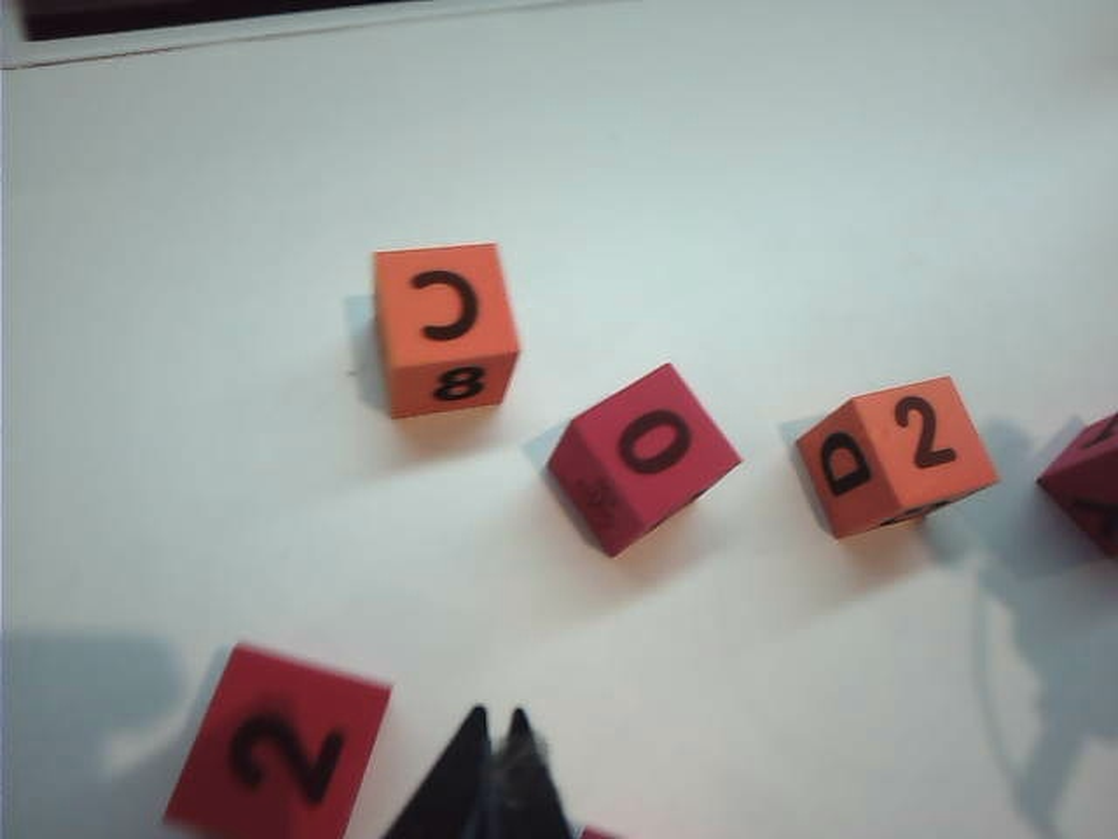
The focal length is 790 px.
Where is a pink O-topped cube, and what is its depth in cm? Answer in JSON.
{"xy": [638, 455], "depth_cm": 30.3}
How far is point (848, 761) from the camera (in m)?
0.32
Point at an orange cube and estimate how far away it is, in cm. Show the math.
Position in the image: (444, 315)
Opposite edges: (436, 249), (458, 408)
Size in the image = √((458 − 436)² + (408 − 249)²) = 161 px
Physical size ≈ 6.7 cm
Distance from the camera = focal length × physical size / size in the image = 790 × 6.7 / 161 = 32.9 cm
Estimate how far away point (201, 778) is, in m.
0.23
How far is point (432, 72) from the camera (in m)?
0.42
